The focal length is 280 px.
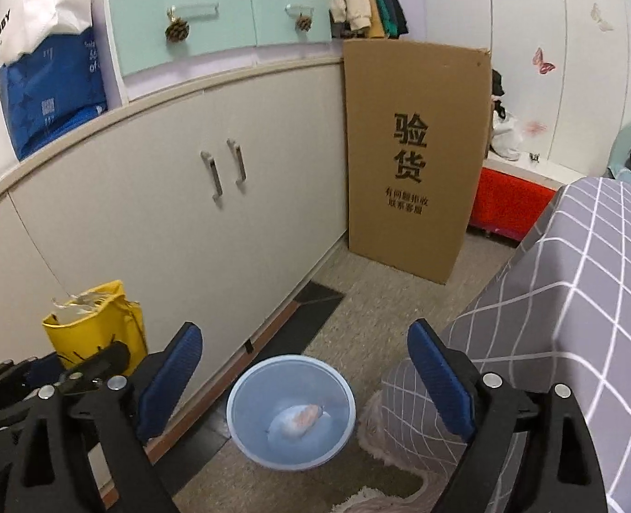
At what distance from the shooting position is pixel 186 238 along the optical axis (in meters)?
0.517

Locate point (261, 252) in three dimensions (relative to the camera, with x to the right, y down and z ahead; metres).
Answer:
(-0.143, -0.010, 0.740)

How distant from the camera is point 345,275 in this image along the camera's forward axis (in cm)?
109.5

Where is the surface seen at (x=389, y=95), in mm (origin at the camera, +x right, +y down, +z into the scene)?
(221, -466, 709)

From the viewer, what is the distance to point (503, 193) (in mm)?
996

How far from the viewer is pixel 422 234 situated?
0.949 metres

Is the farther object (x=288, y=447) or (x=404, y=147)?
(x=404, y=147)

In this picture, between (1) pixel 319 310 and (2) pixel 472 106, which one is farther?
(1) pixel 319 310

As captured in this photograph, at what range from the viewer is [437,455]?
7.93 inches

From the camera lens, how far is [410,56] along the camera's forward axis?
1.952 feet

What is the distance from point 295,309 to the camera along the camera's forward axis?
3.249ft

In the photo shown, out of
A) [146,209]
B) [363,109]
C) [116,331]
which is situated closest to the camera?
[116,331]

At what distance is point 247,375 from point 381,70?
0.857 m

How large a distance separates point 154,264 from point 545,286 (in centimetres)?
55.1

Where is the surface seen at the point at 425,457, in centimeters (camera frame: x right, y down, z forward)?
(11.8, 21.3, 22.6)

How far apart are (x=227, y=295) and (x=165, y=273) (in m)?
0.209

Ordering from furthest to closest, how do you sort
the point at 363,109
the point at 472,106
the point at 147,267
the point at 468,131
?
the point at 363,109 > the point at 468,131 > the point at 472,106 > the point at 147,267

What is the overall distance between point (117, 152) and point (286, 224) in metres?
0.518

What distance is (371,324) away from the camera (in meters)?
0.920

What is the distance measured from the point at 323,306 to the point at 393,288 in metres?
0.271

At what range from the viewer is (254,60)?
1.962 ft

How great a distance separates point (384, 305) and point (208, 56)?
3.060 ft

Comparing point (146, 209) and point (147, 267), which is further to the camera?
point (147, 267)
